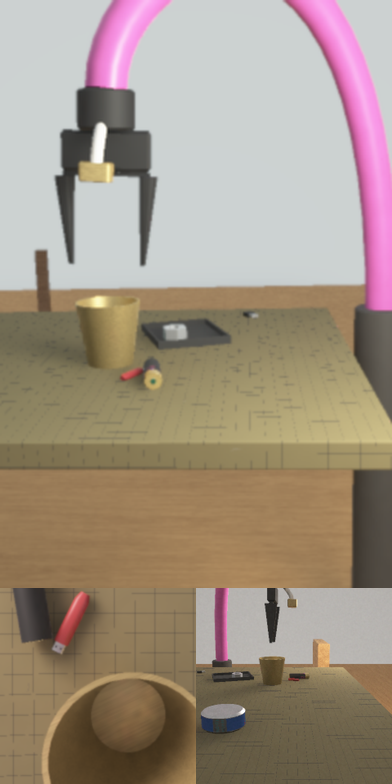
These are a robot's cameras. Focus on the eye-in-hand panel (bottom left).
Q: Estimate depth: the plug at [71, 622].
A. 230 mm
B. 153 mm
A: A
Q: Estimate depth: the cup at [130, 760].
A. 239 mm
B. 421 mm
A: A
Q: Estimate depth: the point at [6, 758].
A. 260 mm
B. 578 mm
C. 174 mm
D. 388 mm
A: A
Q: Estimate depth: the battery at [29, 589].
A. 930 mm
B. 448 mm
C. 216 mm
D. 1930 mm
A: C
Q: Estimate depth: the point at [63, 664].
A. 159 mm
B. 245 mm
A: B
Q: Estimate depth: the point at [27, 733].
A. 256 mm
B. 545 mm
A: A
